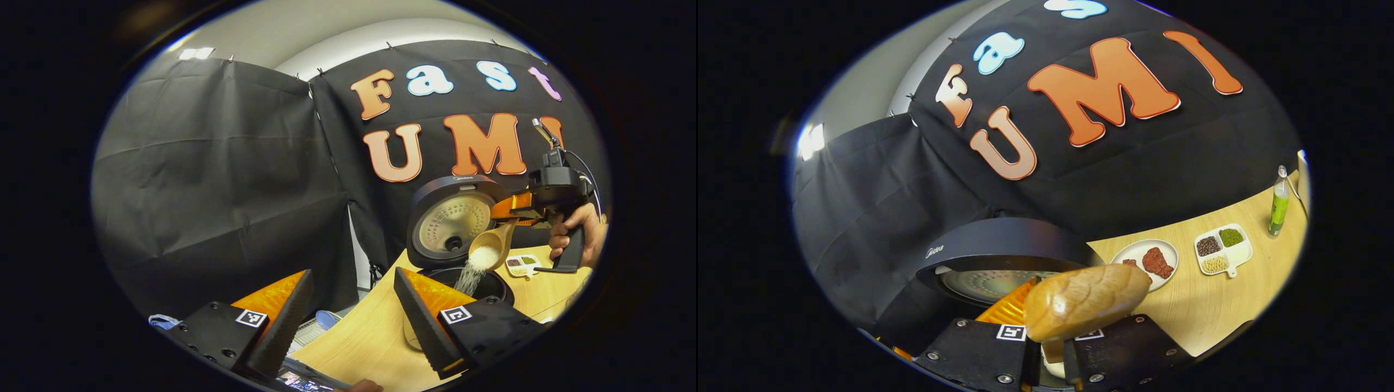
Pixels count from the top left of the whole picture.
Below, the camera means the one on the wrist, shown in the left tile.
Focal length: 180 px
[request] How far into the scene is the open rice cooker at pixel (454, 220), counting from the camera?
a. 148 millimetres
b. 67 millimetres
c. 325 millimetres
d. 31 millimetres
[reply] c
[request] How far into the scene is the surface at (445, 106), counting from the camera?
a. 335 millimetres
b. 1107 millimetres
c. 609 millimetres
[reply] c
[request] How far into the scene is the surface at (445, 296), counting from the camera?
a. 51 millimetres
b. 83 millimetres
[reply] b
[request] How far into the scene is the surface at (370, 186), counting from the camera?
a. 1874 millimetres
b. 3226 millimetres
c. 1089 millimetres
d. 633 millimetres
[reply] c
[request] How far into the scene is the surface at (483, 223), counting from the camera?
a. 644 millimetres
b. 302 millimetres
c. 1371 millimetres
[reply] b
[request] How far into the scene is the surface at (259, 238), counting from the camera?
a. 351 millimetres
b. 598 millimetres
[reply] b
